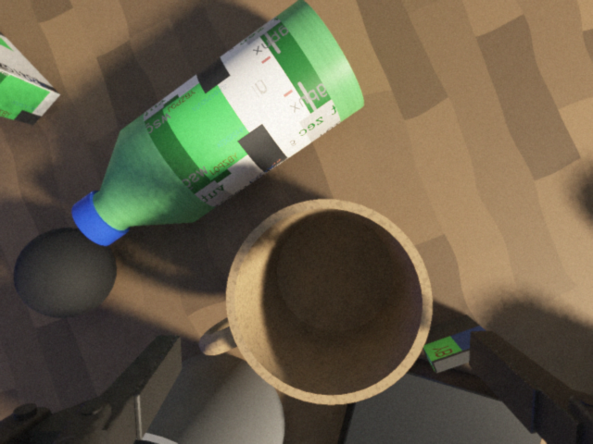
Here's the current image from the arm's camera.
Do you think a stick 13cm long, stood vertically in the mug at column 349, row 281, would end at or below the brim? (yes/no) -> No.
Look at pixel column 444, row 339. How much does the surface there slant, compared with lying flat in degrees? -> 90 deg.
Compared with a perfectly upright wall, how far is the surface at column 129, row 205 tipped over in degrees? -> 50 deg.
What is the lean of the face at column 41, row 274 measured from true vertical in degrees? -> 80 deg.
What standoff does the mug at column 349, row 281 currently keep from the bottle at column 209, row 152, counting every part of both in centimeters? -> 3cm.
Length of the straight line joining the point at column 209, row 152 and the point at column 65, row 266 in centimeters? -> 11cm.
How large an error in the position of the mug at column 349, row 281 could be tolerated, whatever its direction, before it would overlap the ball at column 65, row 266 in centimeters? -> 7cm.
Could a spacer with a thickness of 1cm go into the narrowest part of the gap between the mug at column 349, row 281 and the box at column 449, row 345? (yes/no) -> Yes.
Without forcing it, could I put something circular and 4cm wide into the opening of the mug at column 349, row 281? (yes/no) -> Yes.
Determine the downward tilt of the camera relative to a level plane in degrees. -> 82 deg.
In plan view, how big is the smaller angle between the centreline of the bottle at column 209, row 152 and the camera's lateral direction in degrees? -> 33 deg.
